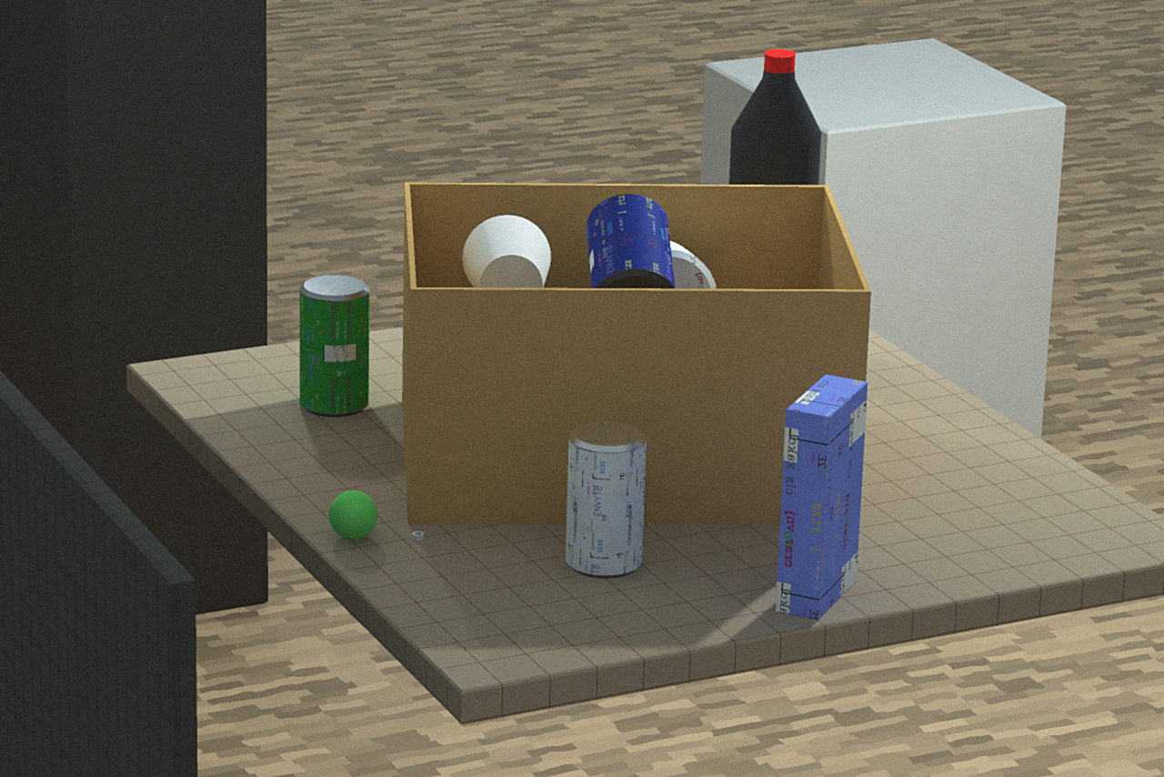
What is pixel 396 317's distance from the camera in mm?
6094

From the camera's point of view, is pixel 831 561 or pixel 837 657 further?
pixel 837 657

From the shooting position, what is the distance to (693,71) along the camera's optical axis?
24.522ft

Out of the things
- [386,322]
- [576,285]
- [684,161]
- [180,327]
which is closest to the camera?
[576,285]

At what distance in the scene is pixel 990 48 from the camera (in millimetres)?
7688

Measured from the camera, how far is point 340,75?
7377 millimetres

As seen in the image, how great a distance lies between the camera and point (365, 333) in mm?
3568

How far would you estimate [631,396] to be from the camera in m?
3.32

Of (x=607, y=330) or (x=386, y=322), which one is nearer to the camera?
(x=607, y=330)

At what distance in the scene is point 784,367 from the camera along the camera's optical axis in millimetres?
3315

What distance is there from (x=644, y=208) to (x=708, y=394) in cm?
18.9

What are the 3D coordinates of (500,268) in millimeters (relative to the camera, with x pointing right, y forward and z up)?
(-73, 3421, 108)

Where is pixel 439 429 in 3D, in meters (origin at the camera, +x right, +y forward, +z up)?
(-0.125, 3.316, -0.036)

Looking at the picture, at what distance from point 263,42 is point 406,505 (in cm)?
149.6

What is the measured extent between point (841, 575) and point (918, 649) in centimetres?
176.8

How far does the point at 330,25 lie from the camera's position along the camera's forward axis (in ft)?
25.33

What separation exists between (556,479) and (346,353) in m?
0.32
